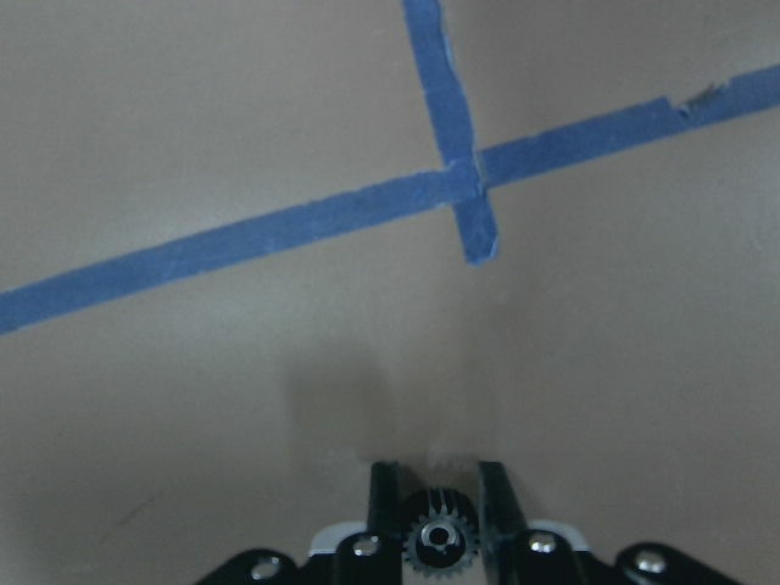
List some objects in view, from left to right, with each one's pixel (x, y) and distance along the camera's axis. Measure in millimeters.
1. blue tape: [120, 277]; 144 mm
2. blue tape: [445, 95]; 140 mm
3. blue tape: [758, 90]; 143 mm

